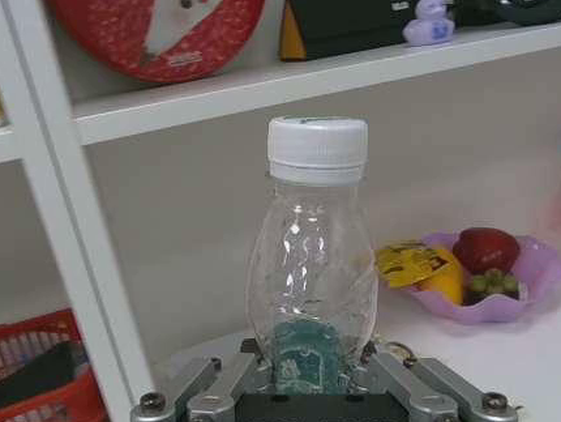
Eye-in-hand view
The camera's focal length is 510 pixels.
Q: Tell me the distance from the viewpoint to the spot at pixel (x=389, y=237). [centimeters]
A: 75.3 cm
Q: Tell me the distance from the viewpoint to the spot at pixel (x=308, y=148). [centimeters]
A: 15.8 cm
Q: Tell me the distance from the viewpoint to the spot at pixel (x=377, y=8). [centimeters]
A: 55.8 cm
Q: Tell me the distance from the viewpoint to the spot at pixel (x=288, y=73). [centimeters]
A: 41.6 cm
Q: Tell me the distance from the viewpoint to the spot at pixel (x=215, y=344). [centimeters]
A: 64.6 cm
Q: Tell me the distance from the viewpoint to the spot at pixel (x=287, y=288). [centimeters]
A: 16.8 cm
